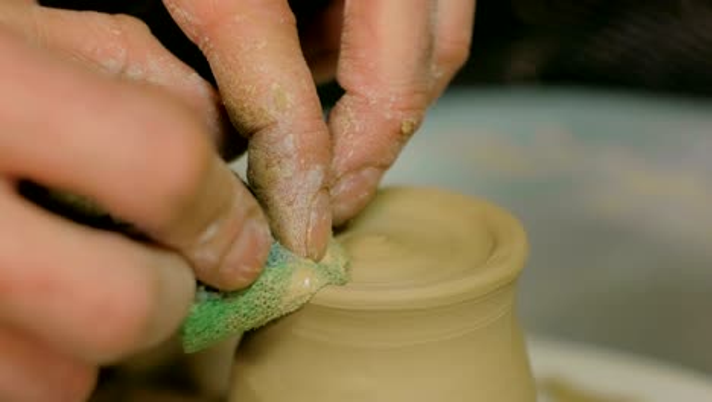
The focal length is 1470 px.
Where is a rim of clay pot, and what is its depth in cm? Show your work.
Pixel: (443, 282)
Edge pixels: (312, 299), (524, 230)
Apparent span = sqrt((524 - 312)**2 + (299 - 230)**2) = 223 px
Actual span ~ 5.0 cm
Depth = focal length * actual span / apparent span = 1470 * 5.0 / 223 = 33.0 cm
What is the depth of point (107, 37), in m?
0.34
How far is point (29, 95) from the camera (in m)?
0.27
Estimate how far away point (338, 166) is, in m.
0.34
